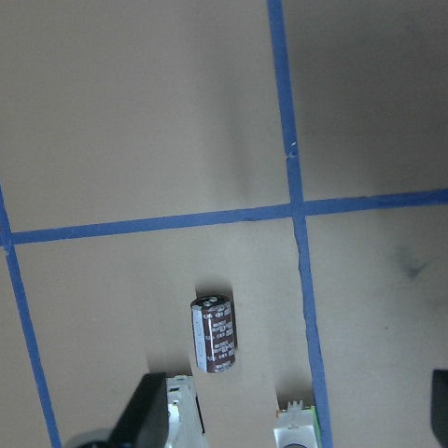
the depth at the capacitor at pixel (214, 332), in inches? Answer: The capacitor at pixel (214, 332) sits about 12.4 inches away.
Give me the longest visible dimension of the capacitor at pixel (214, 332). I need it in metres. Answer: Roughly 0.064 metres.
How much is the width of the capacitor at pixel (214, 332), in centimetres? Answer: I'd say 3.3 centimetres.
